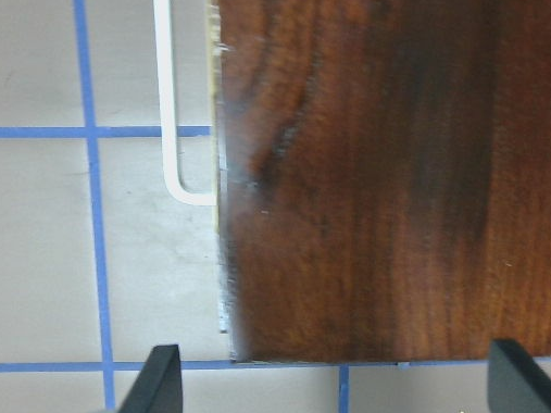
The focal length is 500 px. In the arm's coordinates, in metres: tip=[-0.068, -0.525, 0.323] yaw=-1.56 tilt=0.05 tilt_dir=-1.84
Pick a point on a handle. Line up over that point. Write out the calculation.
Handle: at (170, 135)
Spot straight below the gripper: (306, 249)
Offset right in the image ~ -0.083 m
Offset up in the image ~ 0.063 m
Image right, in the arm's axes = (cos(yaw), sin(yaw)) = (cos(-1.56), sin(-1.56)) = (0.011, -1.000)
Image up, in the arm's axes = (-sin(yaw), cos(yaw)) = (1.000, 0.011)
Move = offset right * image right + offset up * image up = -0.083 * (0.011, -1.000) + 0.063 * (1.000, 0.011) = (0.062, 0.084) m
Target = tip + move = (-0.068, -0.525) + (0.062, 0.084) = (-0.006, -0.441) m
Length of the move = sqrt(0.062**2 + 0.084**2) = 0.104 m
Lined up already (within 0.02 m)? 0.104 >= 0.02, so no
